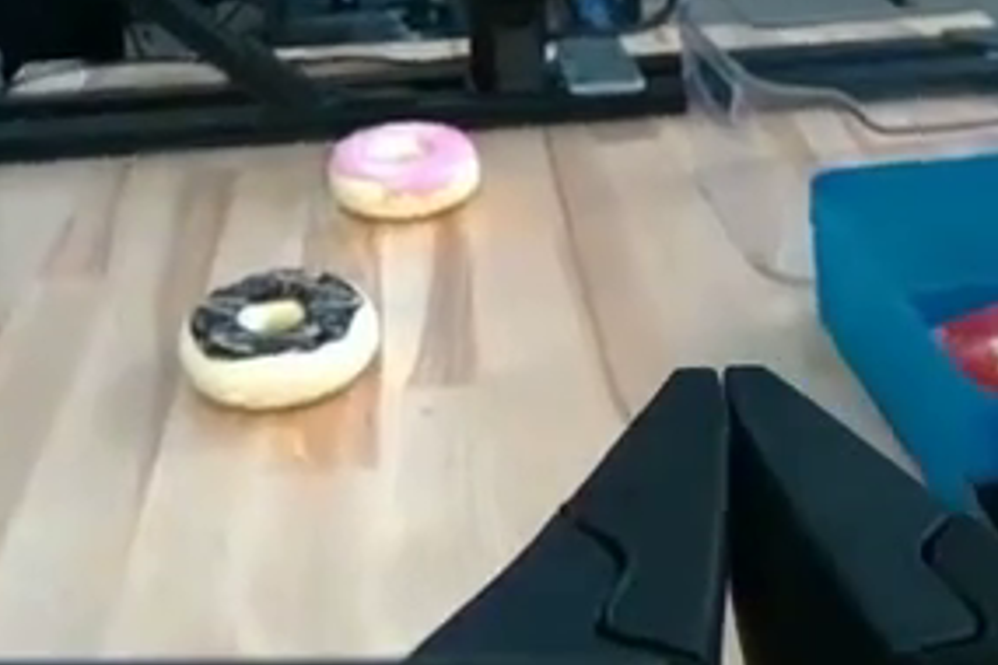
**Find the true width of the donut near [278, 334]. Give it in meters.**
0.082 m

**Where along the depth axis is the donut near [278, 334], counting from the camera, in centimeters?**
48.0 cm

